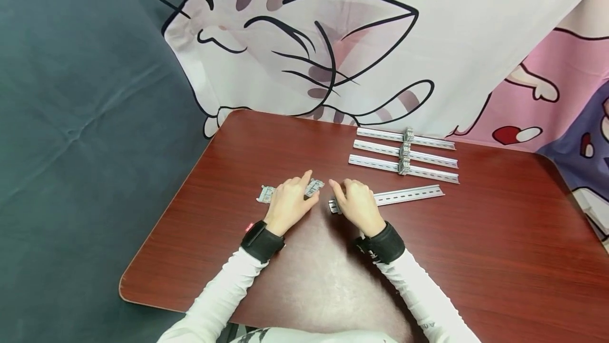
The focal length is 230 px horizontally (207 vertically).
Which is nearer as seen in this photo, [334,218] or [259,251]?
[259,251]

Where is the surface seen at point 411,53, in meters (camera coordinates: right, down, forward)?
(0.223, -0.292, 0.506)

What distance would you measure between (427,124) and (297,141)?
1.294ft

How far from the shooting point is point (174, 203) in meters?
0.524

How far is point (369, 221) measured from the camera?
39.8cm

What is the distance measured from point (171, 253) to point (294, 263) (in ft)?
0.814

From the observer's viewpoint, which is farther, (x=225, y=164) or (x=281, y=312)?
(x=225, y=164)

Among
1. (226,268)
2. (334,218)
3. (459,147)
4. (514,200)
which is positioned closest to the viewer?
(226,268)

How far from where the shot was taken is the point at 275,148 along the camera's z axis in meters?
0.659

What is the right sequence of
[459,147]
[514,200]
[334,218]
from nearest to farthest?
[334,218] → [514,200] → [459,147]

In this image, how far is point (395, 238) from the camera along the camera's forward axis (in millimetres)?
384

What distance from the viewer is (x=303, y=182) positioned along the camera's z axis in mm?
453

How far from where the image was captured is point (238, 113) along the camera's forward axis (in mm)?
746

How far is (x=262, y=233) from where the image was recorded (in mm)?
381

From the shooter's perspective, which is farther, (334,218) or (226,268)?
(334,218)

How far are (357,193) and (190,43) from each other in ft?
1.650

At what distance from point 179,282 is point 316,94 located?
0.588 metres

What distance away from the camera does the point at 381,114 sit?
671 millimetres

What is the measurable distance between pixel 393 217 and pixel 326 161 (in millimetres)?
238

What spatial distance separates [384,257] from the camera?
1.259 feet

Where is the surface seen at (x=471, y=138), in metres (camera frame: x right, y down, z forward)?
(0.486, -0.113, 0.693)

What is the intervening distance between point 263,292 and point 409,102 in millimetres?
615

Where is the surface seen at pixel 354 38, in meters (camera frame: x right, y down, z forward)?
(0.093, -0.325, 0.497)
